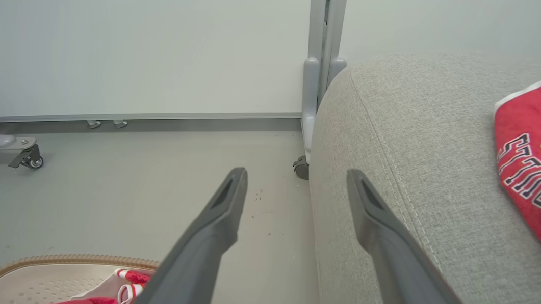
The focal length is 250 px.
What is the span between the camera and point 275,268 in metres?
0.464

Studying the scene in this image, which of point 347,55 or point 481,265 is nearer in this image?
point 481,265

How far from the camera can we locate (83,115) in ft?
2.465

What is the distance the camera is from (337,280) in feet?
0.737

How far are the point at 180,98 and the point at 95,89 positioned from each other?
8.87 inches

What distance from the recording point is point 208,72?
653 millimetres

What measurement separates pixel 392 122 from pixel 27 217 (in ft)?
2.535

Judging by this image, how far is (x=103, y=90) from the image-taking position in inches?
27.37

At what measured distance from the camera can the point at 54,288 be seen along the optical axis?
1.207ft

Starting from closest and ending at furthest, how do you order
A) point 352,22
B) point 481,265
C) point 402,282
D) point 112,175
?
point 402,282 < point 481,265 < point 352,22 < point 112,175

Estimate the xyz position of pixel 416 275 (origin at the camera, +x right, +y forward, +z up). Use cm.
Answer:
(3.7, 6.0, -3.1)

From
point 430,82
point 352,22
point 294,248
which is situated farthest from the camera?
point 352,22

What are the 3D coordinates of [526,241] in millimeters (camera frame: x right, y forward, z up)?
(145, 126, -50)

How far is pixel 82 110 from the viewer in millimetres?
739

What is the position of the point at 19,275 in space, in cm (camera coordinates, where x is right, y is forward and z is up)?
(-34.1, 33.9, -16.7)

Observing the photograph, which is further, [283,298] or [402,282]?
[283,298]

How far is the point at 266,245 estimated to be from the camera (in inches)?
19.67

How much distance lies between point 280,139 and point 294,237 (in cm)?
31.5

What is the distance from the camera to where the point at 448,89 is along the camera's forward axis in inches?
9.60

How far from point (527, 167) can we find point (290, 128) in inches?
25.76

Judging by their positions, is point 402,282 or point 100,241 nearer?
point 402,282

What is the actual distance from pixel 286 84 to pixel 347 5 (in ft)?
0.760

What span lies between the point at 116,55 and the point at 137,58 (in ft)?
0.165
